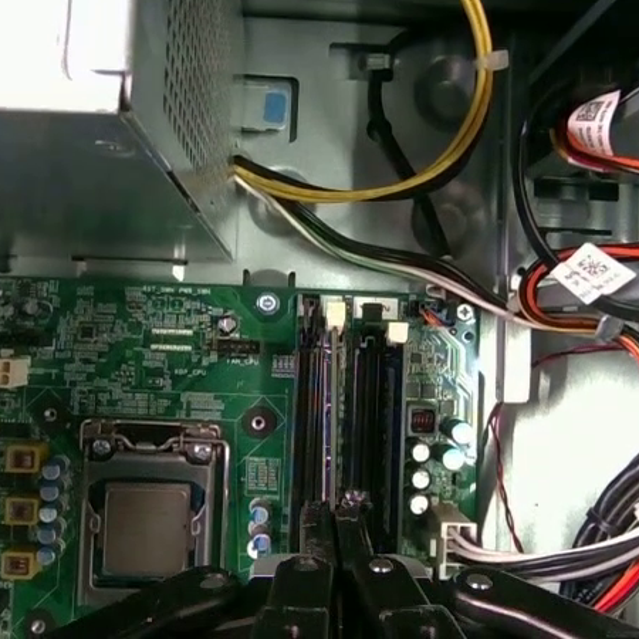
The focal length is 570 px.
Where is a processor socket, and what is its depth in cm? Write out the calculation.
Location: (148, 524)
Edges: (82, 513), (227, 514)
Apparent size = √((227 - 82)² + (514 - 513)²) = 145 px
Actual size ≈ 5.1 cm
Depth = focal length × actual size / apparent size = 570 × 5.1 / 145 = 20.0 cm
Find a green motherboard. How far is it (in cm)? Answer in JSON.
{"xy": [156, 354], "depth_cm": 20.5}
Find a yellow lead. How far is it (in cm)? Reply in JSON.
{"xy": [470, 114], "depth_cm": 15.5}
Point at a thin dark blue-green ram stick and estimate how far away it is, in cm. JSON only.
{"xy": [338, 412], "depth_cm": 20.1}
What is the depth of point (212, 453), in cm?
20.1
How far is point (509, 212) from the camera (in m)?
0.217
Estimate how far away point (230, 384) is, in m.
0.205
